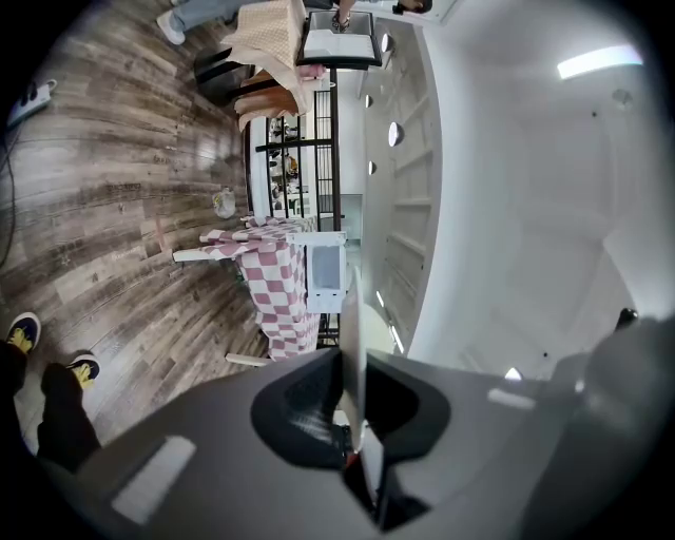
<question>Give the depth of the surface at (303, 291) relative to the camera. Give it in feet. Round it.</question>
<answer>Roughly 3 ft.</answer>
<question>The surface at (220, 270) closer than 7 ft to the lens?</question>
<answer>Yes.</answer>
<question>Guess how far the surface at (232, 342) is from the lens. Give it in feet. Round it.</question>
<answer>Roughly 4 ft.</answer>
